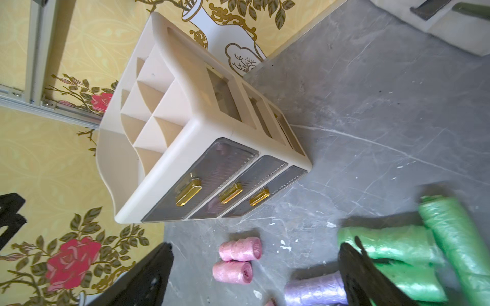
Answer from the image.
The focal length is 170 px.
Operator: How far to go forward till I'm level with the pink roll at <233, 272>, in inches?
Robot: 6.2 inches.
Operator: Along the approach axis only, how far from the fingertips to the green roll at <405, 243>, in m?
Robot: Still 0.081 meters.
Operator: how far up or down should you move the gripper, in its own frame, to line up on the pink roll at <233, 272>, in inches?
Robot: The up/down move of the end effector in its own frame that lines it up with the pink roll at <233, 272> is 11.1 inches down.
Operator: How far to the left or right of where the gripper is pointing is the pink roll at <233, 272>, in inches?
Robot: Roughly 1.4 inches to the left.
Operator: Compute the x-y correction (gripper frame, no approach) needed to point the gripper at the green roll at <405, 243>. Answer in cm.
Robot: It's 18.9 centimeters to the right and 9.8 centimeters down.
